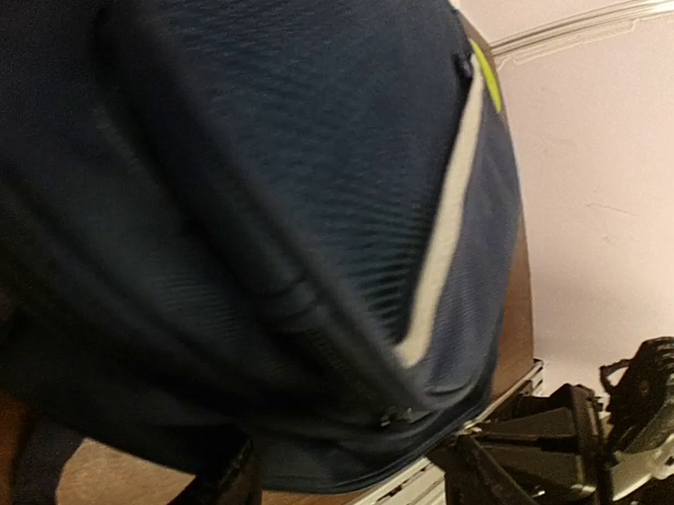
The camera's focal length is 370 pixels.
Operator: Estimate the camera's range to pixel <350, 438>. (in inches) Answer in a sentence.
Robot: The z-distance from the camera to pixel <350, 438> is 3.8 in.
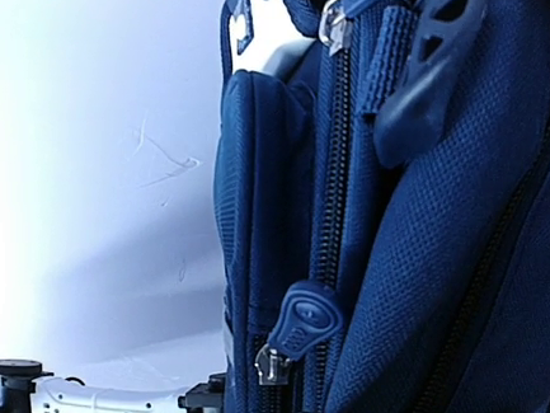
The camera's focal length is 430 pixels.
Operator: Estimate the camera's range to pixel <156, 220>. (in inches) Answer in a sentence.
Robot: The z-distance from the camera to pixel <156, 220> is 23.9 in.
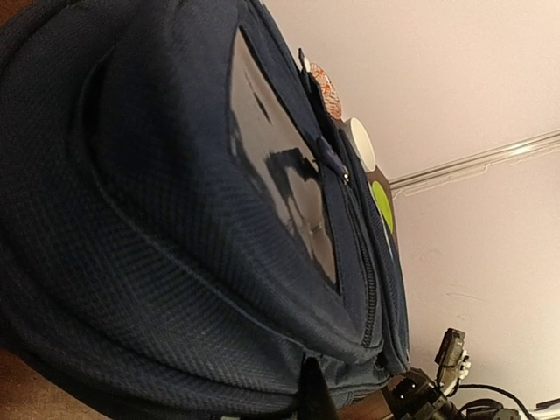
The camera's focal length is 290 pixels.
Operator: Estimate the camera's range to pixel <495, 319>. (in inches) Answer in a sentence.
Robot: The z-distance from the camera to pixel <495, 319> is 25.8 in.
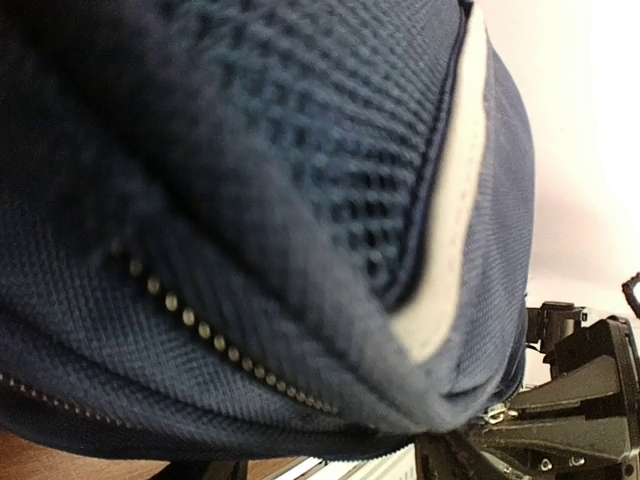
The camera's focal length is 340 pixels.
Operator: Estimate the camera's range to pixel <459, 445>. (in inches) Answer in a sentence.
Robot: The z-distance from the camera to pixel <459, 445> is 2.9 in.
